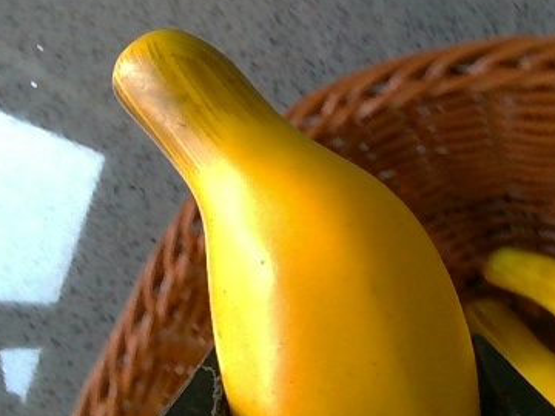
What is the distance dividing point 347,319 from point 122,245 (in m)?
0.217

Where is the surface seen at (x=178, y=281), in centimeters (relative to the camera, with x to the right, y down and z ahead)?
(-3.1, 2.3, 19.6)

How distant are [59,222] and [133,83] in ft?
0.674

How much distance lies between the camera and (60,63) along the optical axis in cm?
31.0

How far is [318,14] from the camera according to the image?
10.59 inches

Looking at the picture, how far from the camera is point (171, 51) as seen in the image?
0.105 m

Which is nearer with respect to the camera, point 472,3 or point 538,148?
point 538,148

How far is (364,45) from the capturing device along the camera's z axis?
25.9 cm

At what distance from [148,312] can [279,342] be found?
12.5 centimetres

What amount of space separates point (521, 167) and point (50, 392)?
0.728 ft

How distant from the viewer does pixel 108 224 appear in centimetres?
28.4

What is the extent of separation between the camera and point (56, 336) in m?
0.283

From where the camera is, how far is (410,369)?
0.077 m

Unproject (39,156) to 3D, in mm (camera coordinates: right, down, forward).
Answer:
(-116, -25, 304)

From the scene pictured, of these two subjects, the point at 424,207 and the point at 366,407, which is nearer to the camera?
the point at 366,407

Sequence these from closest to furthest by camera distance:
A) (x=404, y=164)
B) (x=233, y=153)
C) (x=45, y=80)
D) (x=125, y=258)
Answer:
(x=233, y=153), (x=404, y=164), (x=125, y=258), (x=45, y=80)

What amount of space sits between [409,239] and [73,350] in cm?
22.8

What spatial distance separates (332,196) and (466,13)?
0.190 meters

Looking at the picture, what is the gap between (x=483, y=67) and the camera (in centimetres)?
17.4

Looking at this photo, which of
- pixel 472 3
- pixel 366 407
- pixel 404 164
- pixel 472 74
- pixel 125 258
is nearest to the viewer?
pixel 366 407

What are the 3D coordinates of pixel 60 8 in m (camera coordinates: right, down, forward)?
(-0.110, -0.101, 0.316)

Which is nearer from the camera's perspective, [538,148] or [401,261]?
[401,261]

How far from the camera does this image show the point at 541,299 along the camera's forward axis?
184mm
